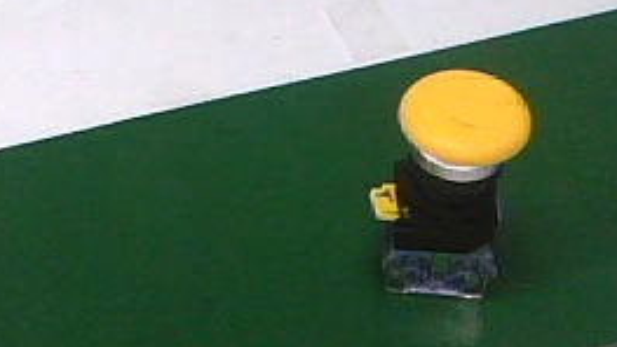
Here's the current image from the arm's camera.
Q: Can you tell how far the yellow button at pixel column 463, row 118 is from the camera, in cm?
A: About 34.3 centimeters.
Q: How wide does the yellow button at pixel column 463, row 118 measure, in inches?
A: 1.5 inches wide.
